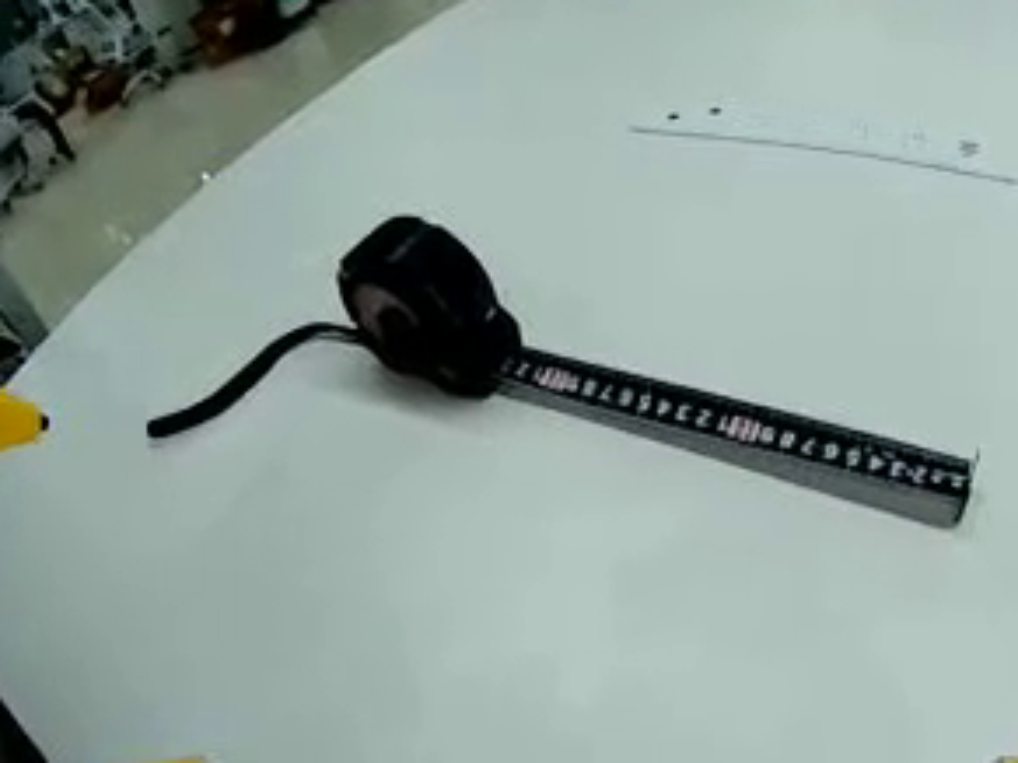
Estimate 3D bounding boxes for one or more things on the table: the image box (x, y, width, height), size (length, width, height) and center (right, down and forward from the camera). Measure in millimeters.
1. black tape measure: [147, 217, 829, 308]; [418, 96, 83]; [-5, -7, 339] mm

